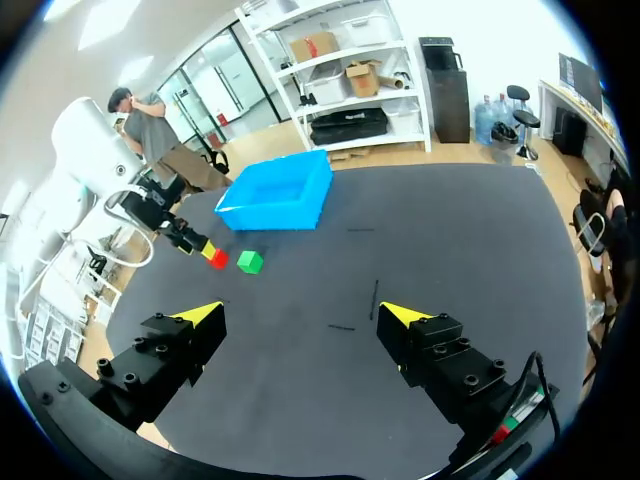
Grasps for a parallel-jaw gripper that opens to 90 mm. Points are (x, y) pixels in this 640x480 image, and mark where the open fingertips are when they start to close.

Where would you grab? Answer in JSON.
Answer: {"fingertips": [[246, 278], [261, 252]]}

